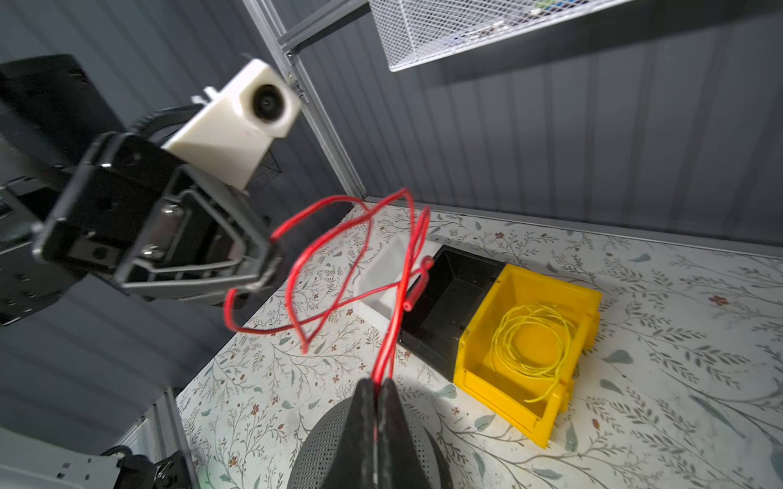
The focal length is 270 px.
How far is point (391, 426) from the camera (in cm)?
7.0
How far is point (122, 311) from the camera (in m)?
0.60
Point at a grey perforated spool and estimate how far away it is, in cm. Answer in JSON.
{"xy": [319, 447], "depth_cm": 36.7}
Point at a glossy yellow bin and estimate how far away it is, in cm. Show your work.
Position in the image: (575, 306)
Edge pixels: (497, 413), (552, 278)
Span in the image = √((552 − 497)² + (413 − 278)²) = 146 px
True span ≈ 18.1 cm
Distance = focal length × true span / span in the image = 270 × 18.1 / 146 = 33.5 cm
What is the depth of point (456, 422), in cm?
37.9
